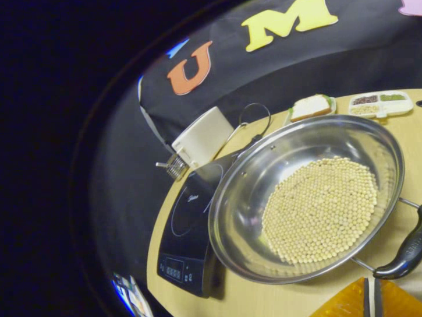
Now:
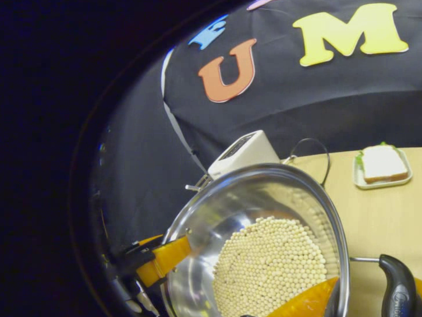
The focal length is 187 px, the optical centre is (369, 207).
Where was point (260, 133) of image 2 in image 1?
[214, 109]
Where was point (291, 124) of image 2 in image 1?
[243, 98]
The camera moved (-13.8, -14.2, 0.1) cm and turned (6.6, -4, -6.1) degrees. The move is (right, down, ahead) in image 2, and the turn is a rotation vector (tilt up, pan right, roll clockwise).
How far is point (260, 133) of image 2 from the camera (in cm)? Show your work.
Match in image 1: (214, 109)
Lens distortion: too large to triangulate
Estimated depth ≈ 49.4 cm
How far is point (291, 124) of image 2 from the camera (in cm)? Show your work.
Match in image 1: (243, 98)
Lens distortion: too large to triangulate
Estimated depth ≈ 61.5 cm
